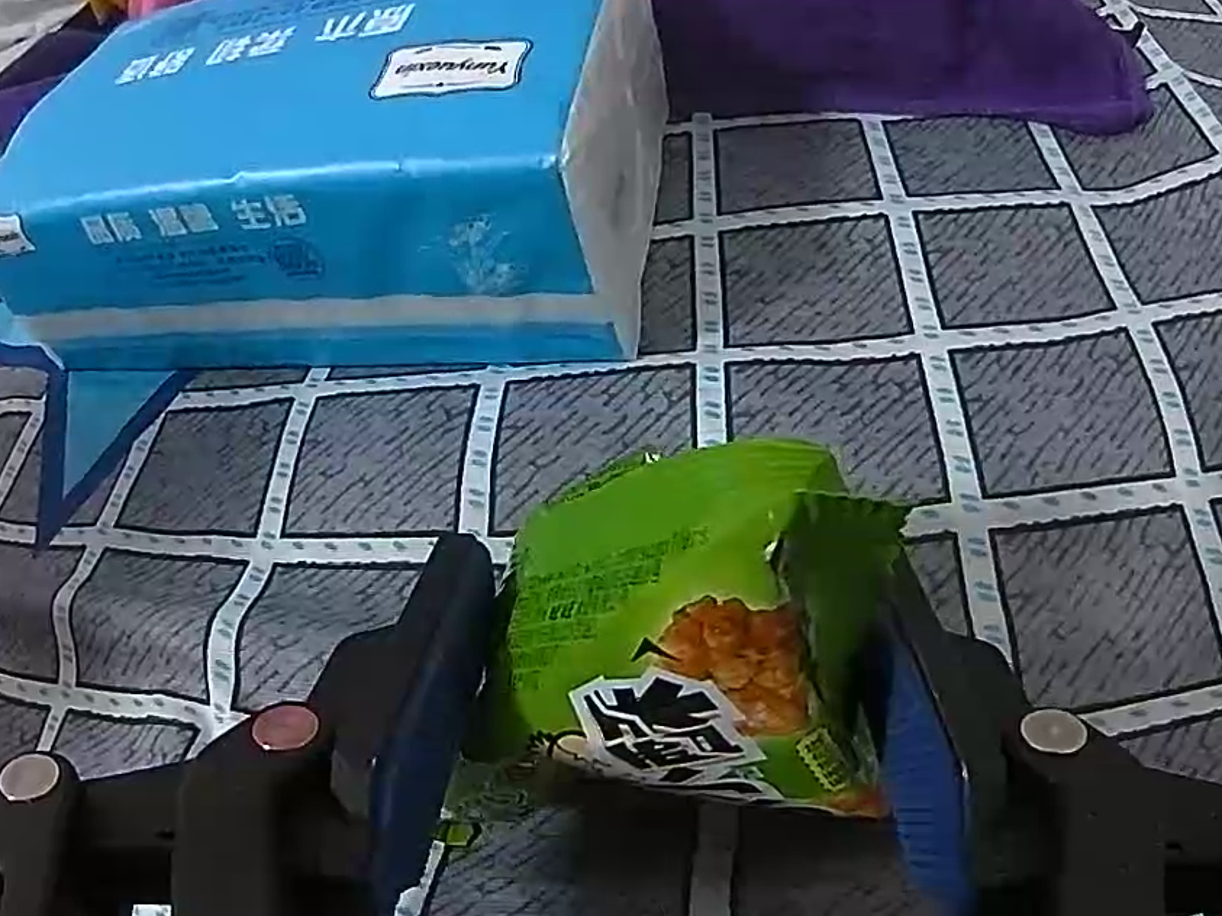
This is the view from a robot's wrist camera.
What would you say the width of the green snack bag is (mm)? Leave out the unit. 42
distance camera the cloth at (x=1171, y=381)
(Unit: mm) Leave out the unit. 148
